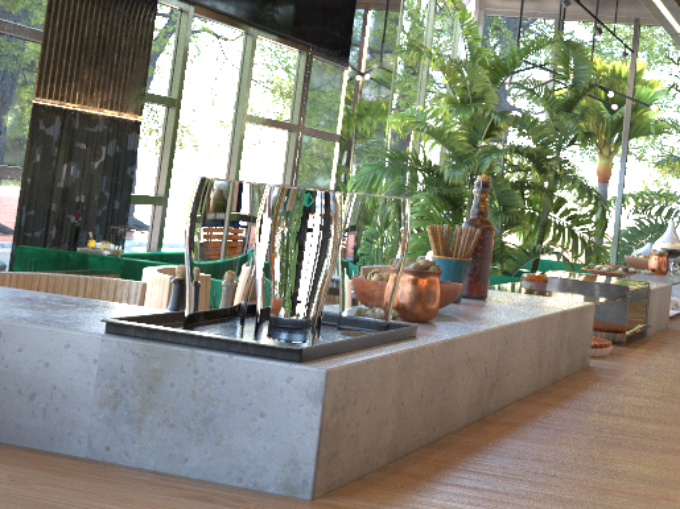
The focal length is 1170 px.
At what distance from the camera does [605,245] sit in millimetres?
13527

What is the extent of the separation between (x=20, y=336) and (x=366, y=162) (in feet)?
28.6

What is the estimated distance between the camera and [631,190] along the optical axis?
43.9ft

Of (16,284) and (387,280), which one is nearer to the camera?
(387,280)

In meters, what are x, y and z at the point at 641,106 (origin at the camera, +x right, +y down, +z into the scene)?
(3.50, -1.71, 13.33)

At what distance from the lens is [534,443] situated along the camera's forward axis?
1.85m

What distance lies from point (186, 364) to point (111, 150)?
5976 mm

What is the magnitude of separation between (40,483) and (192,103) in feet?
24.9

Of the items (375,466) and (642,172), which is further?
(642,172)

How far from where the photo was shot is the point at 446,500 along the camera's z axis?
1.47 m

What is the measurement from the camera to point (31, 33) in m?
6.61

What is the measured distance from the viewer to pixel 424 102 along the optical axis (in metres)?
13.1

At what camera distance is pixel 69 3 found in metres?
6.73

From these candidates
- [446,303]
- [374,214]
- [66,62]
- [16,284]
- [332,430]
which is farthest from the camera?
[66,62]

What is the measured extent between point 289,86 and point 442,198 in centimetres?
164

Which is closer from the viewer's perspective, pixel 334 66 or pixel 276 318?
pixel 276 318

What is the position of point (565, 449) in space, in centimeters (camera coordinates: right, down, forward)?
(35, 30, 183)

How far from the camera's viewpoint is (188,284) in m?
1.57

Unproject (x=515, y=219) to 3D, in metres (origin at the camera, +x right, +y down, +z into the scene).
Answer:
(1.49, -0.29, 9.92)

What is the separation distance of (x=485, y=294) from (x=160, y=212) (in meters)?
6.21

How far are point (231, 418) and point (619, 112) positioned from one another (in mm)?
12569

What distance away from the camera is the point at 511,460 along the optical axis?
1.72 meters

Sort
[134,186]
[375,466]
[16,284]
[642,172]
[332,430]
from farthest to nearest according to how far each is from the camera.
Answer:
1. [642,172]
2. [134,186]
3. [16,284]
4. [375,466]
5. [332,430]
